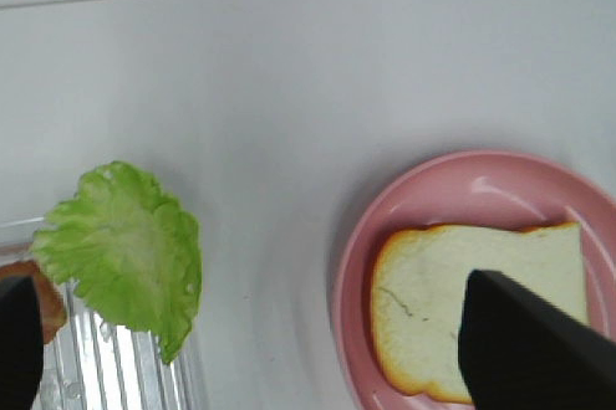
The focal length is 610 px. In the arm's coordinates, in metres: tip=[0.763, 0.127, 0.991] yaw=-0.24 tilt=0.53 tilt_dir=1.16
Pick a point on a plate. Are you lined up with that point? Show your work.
Plate: at (499, 189)
Going straight down, the gripper lands at: (205, 279)
Offset right in the image ≈ 0.188 m
Offset up in the image ≈ 0.055 m
Image right, in the arm's axes = (cos(yaw), sin(yaw)) = (cos(-0.24), sin(-0.24)) = (0.971, -0.238)
Image up, in the arm's axes = (-sin(yaw), cos(yaw)) = (0.238, 0.971)
Move = offset right × image right + offset up × image up = 0.188 × (0.971, -0.238) + 0.055 × (0.238, 0.971) = (0.196, 0.009) m
Target = tip + move = (0.763, 0.127) + (0.196, 0.009) = (0.959, 0.136) m
Distance to move = √(0.196² + 0.009²) = 0.196 m
Lined up (within 0.02 m)? 0.196 ≥ 0.02, so no
